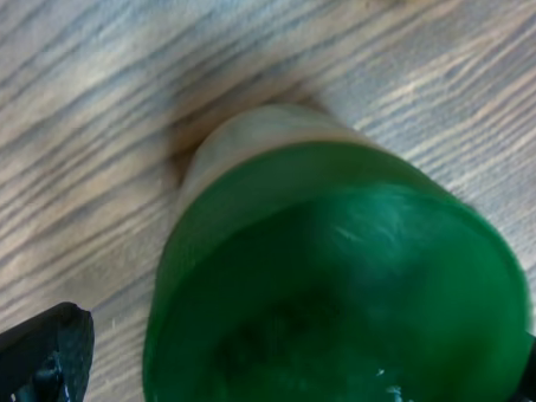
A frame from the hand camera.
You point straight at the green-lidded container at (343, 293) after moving 0.5 inches to the right and 1.3 inches up.
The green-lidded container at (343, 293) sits 2.3 inches from the camera.
